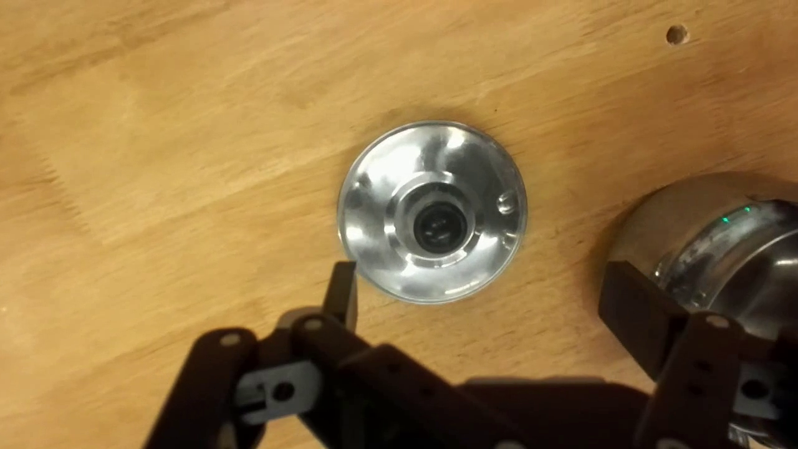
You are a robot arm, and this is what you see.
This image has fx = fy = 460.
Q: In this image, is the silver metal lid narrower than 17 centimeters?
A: yes
